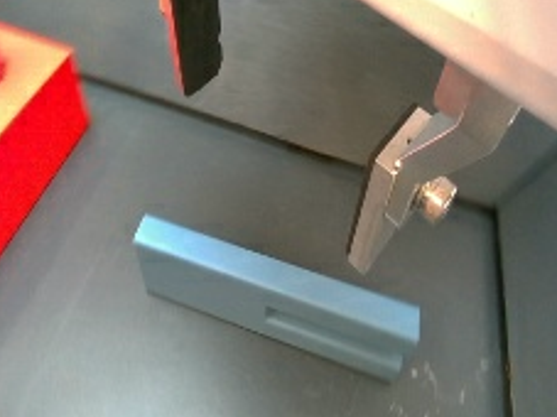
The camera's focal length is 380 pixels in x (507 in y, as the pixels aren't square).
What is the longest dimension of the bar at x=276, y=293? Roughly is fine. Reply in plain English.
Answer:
Probably 6 inches.
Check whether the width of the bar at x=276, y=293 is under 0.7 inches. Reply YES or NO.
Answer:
NO
